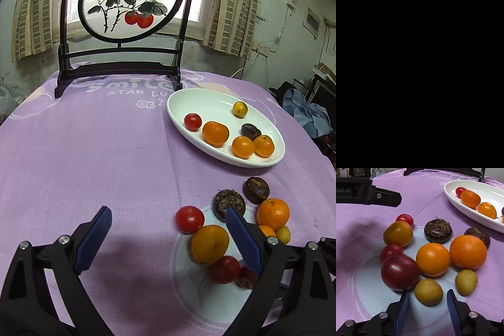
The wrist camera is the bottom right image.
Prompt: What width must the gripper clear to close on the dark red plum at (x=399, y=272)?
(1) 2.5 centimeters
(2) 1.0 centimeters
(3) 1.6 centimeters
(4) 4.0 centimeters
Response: 4

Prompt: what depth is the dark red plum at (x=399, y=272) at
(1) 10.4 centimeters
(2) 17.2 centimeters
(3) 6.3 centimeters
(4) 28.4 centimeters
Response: 1

